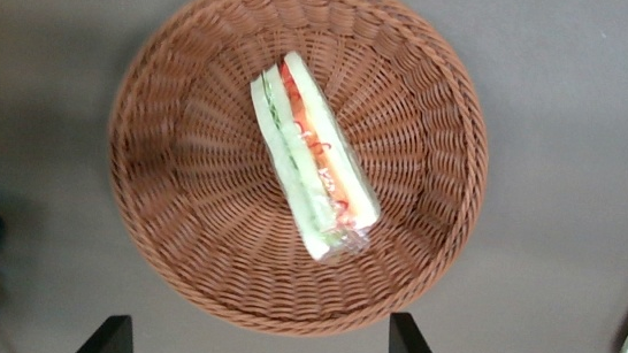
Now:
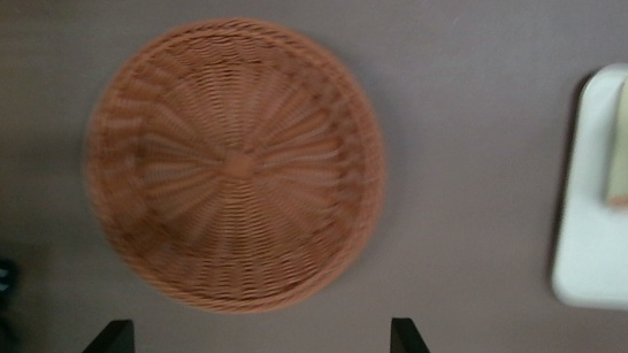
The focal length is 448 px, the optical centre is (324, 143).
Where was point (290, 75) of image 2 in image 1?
[387, 61]
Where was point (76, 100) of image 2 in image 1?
[107, 35]
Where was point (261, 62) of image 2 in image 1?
[356, 38]
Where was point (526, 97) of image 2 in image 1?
out of view
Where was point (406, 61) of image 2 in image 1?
[529, 72]
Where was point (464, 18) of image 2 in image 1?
[615, 34]
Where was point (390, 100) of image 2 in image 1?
[497, 116]
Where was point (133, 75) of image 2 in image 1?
[193, 25]
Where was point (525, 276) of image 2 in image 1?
[590, 341]
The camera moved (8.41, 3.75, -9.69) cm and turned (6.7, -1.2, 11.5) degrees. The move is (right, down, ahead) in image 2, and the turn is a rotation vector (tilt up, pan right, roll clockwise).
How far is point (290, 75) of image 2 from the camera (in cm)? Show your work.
Same point in image 1: (387, 61)
Lens distortion: small
Corrected for the turn = (387, 61) rotated by (-6.7, 1.2, -11.5) degrees = (383, 102)
Shift in x = 383 − 290 = 93 px
Pixels from centre = 383 − 324 = 59 px
Depth = (focal length × move right − pixels from centre × move ahead) ÷ shift = (448 × 8.41 − 59 × (-9.69)) ÷ 93 = (3767.68 − (-571.71)) ÷ 93 = 4339.39 ÷ 93 = 46.7 cm
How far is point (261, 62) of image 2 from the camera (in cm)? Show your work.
Same point in image 1: (356, 38)
Lens distortion: small
Corrected for the turn = (356, 38) rotated by (-6.7, 1.2, -11.5) degrees = (349, 87)
Shift in x = 349 − 261 = 88 px
Pixels from centre = 349 − 324 = 25 px
Depth = (focal length × move right − pixels from centre × move ahead) ÷ shift = (448 × 8.41 − 25 × (-9.69)) ÷ 88 = (3767.68 − (-242.25)) ÷ 88 = 4009.93 ÷ 88 = 45.6 cm
